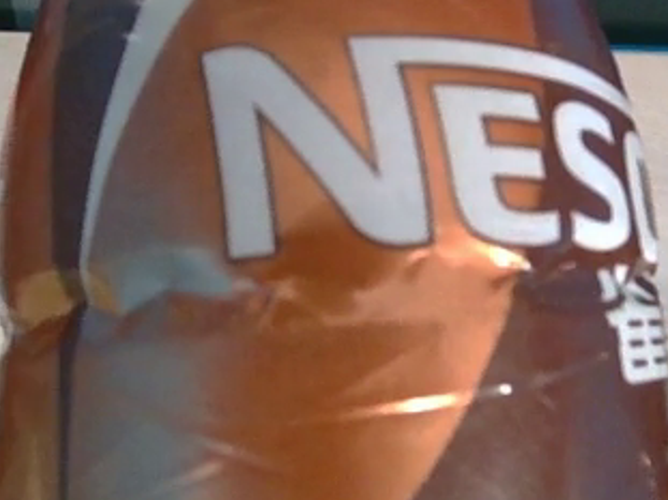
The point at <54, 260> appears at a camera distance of 0.06m.
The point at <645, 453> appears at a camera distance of 0.06m.
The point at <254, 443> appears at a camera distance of 0.05m.
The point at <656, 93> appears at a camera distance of 0.66m.
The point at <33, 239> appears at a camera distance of 0.06m.
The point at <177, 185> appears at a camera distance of 0.06m.
